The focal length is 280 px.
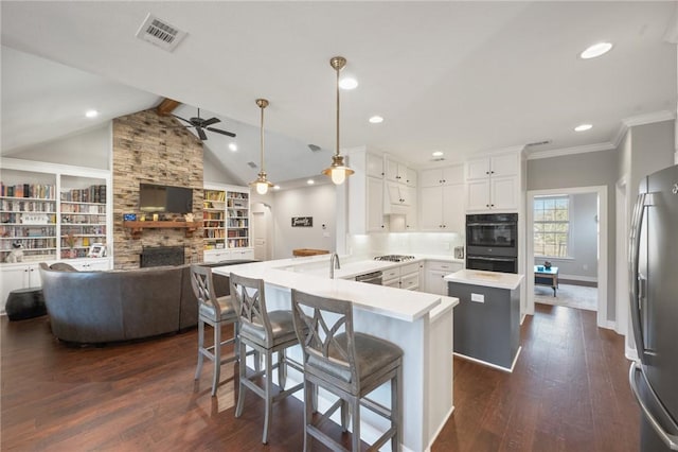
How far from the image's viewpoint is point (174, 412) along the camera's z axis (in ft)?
7.28

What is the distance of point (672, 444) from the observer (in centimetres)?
96

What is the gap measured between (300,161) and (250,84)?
4861 millimetres

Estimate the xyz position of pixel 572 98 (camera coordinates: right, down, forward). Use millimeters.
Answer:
(2264, -1237, 2693)

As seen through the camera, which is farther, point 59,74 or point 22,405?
point 59,74

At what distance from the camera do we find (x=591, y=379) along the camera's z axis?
2.72 m

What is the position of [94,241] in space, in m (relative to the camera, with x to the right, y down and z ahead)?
(-5.30, 0.33, 6.04)

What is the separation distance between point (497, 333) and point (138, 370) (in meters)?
3.72

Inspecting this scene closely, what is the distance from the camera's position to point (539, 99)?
2705mm

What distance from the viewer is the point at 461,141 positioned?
13.2 ft

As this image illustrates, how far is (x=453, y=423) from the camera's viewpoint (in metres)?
2.09

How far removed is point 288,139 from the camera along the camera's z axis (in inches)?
258

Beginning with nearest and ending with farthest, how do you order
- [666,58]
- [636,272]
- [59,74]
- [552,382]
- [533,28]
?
[636,272]
[533,28]
[666,58]
[552,382]
[59,74]

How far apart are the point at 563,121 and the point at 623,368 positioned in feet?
9.08

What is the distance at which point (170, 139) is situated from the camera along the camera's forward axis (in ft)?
23.3

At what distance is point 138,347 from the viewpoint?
3400mm

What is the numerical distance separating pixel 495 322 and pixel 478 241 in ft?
6.53

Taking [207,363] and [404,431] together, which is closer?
[404,431]

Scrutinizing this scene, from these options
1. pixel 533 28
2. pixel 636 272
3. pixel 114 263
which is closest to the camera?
pixel 636 272

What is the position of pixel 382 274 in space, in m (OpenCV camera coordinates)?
(0.62, 0.68, 3.92)

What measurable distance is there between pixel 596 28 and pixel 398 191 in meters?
3.37

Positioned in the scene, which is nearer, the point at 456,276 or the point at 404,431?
the point at 404,431

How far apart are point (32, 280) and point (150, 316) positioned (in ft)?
10.8
